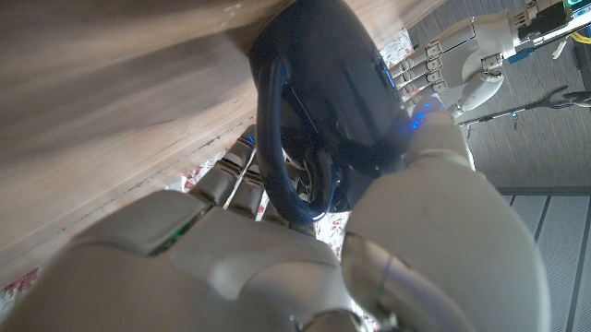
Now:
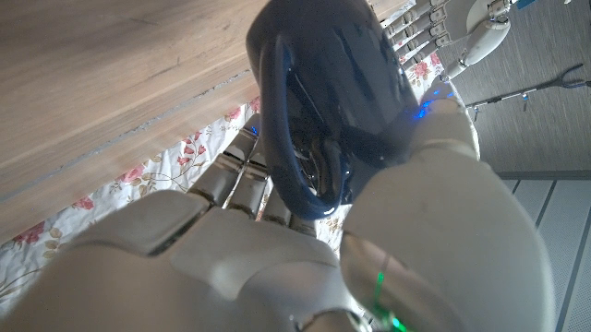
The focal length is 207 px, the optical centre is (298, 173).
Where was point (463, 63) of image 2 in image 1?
[460, 108]
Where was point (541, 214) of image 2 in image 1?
[539, 228]
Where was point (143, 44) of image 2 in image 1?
[158, 134]
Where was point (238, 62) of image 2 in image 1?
[245, 115]
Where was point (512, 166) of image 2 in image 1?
[507, 182]
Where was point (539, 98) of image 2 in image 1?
[528, 117]
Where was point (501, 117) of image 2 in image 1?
[493, 135]
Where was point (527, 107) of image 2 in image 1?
[518, 126]
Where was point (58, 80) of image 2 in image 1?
[73, 180]
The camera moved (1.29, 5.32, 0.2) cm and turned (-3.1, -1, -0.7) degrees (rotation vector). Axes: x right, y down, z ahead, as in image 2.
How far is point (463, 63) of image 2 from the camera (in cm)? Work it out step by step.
In image 1: (460, 108)
Lens distortion: small, but non-square pixels can throw off triangulation
Estimated depth ≈ 35.8 cm
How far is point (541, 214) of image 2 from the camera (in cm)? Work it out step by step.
In image 1: (539, 228)
Lens distortion: small
With the camera's turn undone = (539, 228) rotated by (3.1, 1, 0.7) degrees = (544, 220)
Shift in y = 220 - 214 = 6 px, too small to triangulate
Estimated depth ≈ 155.1 cm
